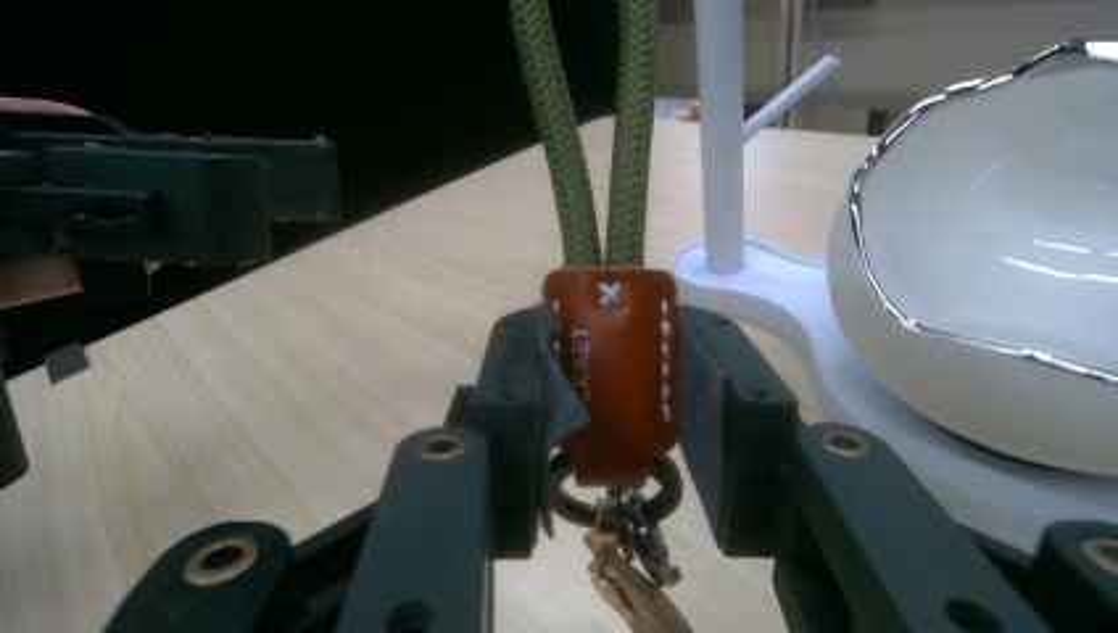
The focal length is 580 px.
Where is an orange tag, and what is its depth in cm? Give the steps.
Pixel: (610, 304)
Opposite edges: (608, 268), (622, 484)
Apparent span = √((622 - 608)² + (484 - 268)²) = 216 px
Physical span ≈ 3.3 cm
Distance = focal length × physical span / apparent span = 580 × 3.3 / 216 = 8.9 cm
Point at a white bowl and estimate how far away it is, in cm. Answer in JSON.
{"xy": [976, 230], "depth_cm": 20.5}
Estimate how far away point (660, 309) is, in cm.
8.5
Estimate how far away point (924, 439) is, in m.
0.191
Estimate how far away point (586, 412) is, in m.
0.084
